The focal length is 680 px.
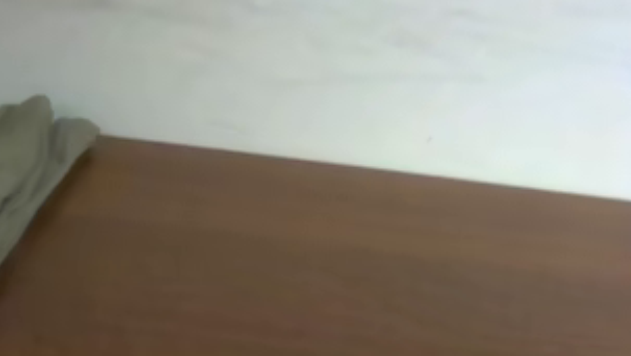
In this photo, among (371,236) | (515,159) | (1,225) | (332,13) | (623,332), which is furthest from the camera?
(515,159)

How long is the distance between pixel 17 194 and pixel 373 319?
261 millimetres

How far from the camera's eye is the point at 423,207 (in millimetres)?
586

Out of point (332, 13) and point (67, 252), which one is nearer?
point (67, 252)

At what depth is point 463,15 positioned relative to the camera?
592 millimetres

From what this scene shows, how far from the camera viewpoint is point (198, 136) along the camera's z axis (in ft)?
2.055

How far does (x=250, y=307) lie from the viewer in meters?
0.416

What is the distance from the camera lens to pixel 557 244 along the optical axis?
0.565 meters

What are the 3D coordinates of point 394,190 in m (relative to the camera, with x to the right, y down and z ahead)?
(0.067, 0.012, 0.608)

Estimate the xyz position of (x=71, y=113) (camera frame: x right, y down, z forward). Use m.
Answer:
(-0.227, -0.060, 0.613)

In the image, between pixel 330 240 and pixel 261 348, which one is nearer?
pixel 261 348

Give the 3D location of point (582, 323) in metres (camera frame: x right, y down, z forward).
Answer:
(0.174, 0.097, 0.465)

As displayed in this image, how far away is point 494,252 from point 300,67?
0.225 metres

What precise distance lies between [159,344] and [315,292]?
116mm

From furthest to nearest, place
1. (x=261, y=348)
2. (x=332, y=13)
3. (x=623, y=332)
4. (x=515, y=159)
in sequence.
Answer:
(x=515, y=159) → (x=332, y=13) → (x=623, y=332) → (x=261, y=348)

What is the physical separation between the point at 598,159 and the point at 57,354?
50.9 cm

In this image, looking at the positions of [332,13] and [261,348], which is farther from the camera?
[332,13]

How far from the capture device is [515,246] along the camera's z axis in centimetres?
54.9

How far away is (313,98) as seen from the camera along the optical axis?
617 mm

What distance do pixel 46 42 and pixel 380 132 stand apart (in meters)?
0.309

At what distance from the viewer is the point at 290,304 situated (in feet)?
1.397

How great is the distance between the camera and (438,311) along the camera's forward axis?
44.8 centimetres

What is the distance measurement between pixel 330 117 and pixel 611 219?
0.259m
